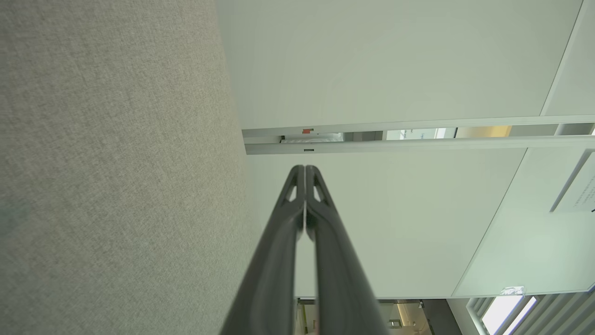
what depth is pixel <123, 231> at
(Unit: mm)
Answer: ~165 millimeters
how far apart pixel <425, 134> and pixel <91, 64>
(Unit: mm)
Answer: ~850 millimeters
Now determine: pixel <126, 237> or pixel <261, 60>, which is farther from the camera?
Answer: pixel <261, 60>
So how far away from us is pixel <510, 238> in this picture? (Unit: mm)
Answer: ~1012 millimeters
